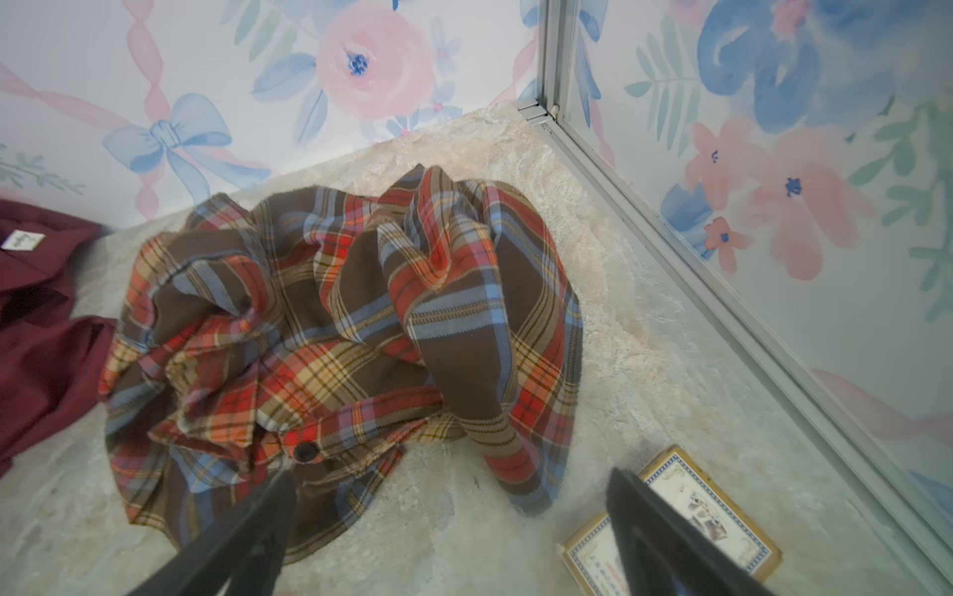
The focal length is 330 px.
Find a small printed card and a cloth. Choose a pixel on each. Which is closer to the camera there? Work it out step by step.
Small printed card: pixel (716, 508), depth ≈ 17.3 cm
Cloth: pixel (350, 330), depth ≈ 21.4 cm
Depths: 17.3 < 21.4
Closer to the camera: small printed card
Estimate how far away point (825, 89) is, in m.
0.20
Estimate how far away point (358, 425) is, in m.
0.20
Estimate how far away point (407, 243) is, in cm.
20.4
